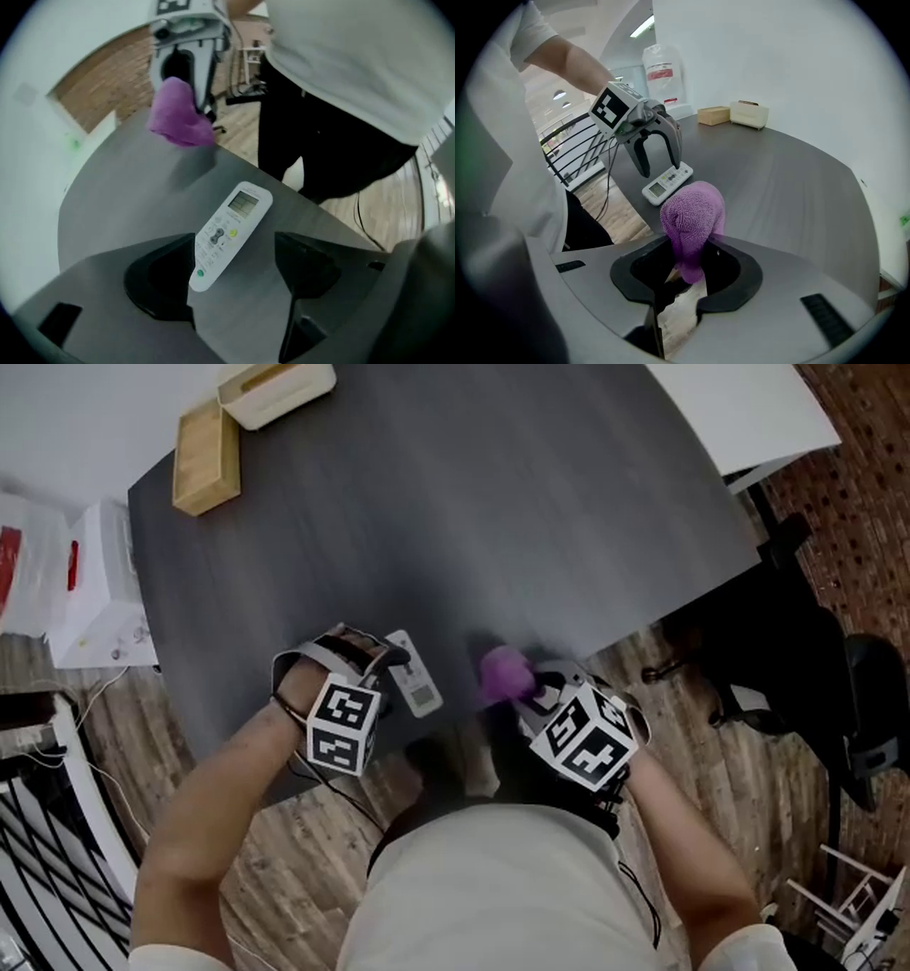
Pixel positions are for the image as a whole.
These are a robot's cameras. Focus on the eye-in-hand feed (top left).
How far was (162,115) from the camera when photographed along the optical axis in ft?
0.341

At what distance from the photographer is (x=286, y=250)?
6.8 centimetres

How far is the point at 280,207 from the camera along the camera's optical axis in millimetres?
142

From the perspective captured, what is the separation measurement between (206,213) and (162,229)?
0.076 metres

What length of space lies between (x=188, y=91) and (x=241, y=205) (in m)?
0.147

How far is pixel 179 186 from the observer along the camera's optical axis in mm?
189

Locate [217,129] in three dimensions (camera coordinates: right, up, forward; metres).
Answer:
(-0.113, 0.613, 1.285)

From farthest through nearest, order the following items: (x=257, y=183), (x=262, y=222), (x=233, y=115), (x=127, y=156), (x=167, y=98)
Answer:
(x=233, y=115) → (x=127, y=156) → (x=257, y=183) → (x=262, y=222) → (x=167, y=98)

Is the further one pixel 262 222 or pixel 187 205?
pixel 187 205

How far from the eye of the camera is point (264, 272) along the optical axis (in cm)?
11.1

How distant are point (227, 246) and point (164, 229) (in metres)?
0.105

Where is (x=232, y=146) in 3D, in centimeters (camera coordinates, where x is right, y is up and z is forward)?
(5.2, 35.3, 111.9)

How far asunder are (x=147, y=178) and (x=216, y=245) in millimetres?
193

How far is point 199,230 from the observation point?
149mm

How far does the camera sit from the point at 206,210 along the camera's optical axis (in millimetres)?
161

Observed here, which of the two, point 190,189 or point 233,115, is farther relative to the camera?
point 233,115

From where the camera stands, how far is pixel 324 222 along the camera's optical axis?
118 millimetres
